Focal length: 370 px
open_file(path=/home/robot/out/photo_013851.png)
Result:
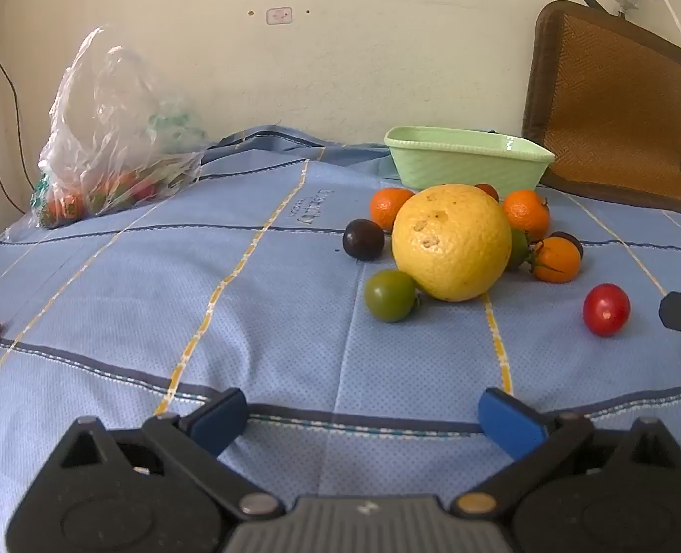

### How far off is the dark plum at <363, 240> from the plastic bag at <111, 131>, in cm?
35.0 centimeters.

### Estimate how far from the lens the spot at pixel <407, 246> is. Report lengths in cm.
19.1 centimeters.

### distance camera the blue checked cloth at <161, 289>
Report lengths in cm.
23.0 centimeters.

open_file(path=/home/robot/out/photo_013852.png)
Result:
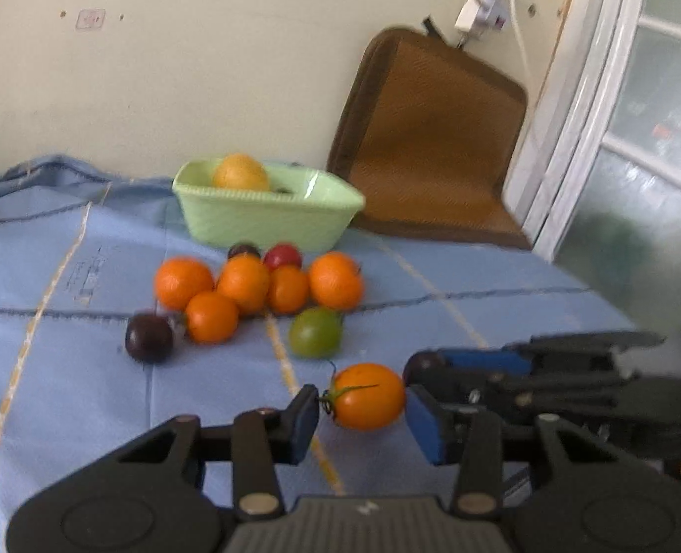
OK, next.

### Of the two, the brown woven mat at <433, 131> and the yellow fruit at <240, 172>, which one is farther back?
The brown woven mat.

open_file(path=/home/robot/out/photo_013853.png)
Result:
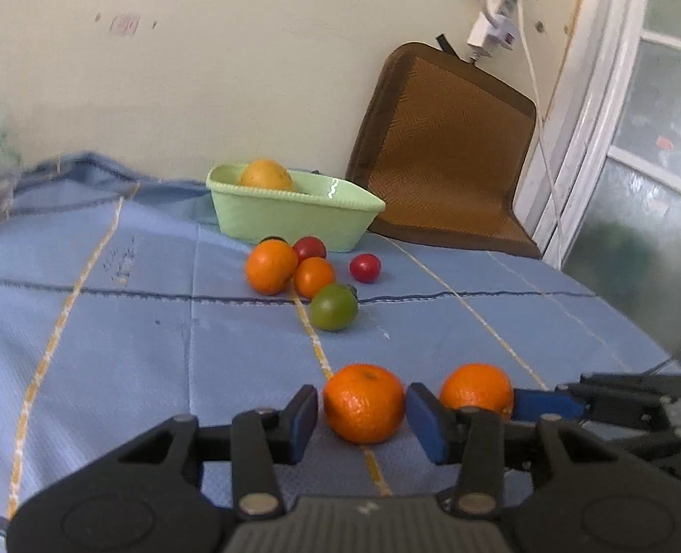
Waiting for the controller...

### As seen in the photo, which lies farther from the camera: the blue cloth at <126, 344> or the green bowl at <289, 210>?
The green bowl.

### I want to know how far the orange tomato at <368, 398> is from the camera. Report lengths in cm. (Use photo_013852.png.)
14.2 centimeters.

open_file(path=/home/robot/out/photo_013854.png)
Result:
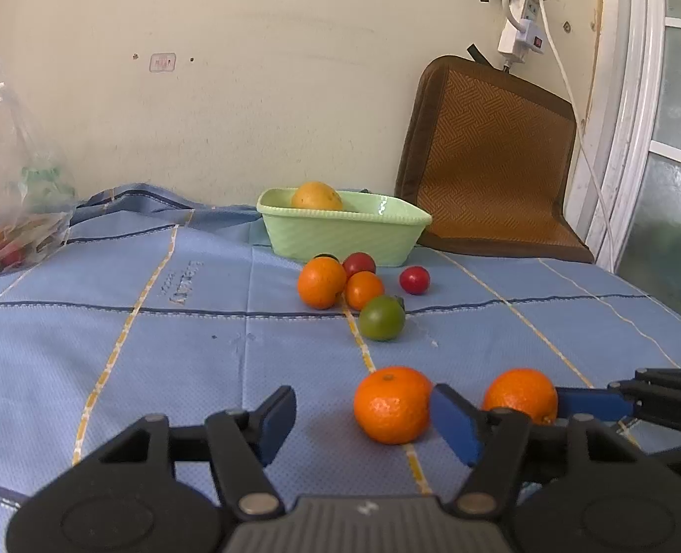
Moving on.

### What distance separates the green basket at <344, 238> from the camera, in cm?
34.4 centimeters.

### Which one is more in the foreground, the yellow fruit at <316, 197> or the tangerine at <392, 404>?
The tangerine.

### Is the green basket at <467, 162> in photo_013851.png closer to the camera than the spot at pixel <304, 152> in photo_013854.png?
Yes.

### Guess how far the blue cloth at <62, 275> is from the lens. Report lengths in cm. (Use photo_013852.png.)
21.9 centimeters.

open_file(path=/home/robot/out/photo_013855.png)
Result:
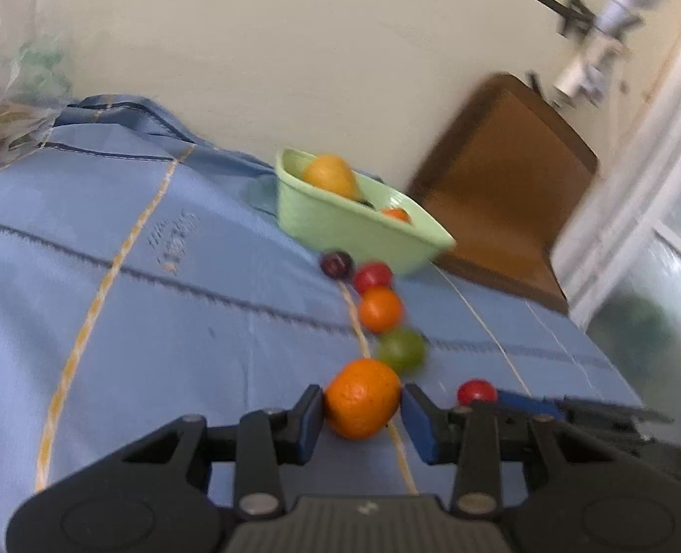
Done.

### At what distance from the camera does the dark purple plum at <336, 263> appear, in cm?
27.9 centimeters.

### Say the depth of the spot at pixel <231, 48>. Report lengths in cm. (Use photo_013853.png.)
38.5 centimeters.

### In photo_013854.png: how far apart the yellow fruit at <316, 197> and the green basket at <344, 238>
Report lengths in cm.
10.6 centimeters.

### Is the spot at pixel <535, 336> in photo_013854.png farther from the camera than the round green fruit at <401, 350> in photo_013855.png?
Yes.

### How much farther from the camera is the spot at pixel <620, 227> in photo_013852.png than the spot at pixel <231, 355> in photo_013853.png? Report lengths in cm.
32.3 centimeters.

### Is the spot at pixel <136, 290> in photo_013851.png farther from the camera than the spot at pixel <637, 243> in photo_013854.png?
No.

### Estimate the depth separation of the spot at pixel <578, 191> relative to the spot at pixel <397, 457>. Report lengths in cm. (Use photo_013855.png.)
42.2 centimeters.

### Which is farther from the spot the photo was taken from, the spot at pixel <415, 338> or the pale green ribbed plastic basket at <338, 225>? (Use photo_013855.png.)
The pale green ribbed plastic basket at <338, 225>.

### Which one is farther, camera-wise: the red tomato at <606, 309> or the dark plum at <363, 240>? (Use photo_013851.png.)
The dark plum.

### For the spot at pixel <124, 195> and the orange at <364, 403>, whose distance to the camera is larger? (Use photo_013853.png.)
The spot at pixel <124, 195>.

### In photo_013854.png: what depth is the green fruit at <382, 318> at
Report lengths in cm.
23.4 centimeters.

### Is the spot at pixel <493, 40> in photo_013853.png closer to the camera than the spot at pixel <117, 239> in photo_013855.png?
No.

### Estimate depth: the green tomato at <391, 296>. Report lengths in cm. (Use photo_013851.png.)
18.4 centimeters.

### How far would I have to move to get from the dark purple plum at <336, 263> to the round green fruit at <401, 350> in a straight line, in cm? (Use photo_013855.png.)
9.6 centimeters.

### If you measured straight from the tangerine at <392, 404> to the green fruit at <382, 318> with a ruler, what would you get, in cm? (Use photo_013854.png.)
8.4 centimeters.

